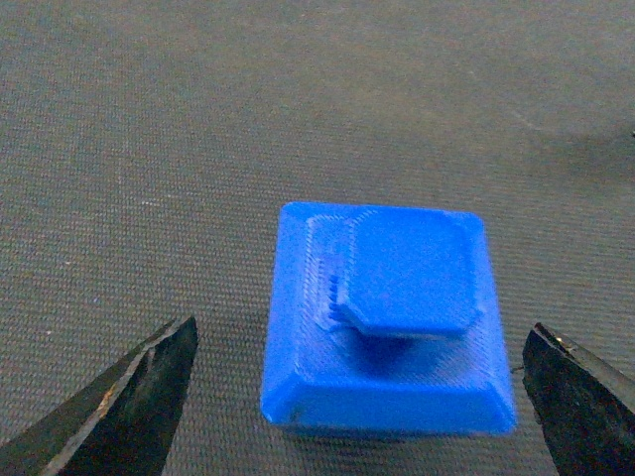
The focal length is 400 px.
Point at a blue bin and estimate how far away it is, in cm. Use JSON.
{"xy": [351, 354], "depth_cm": 7.2}
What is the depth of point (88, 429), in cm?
6.3
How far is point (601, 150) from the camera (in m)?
0.205
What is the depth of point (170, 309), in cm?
14.9
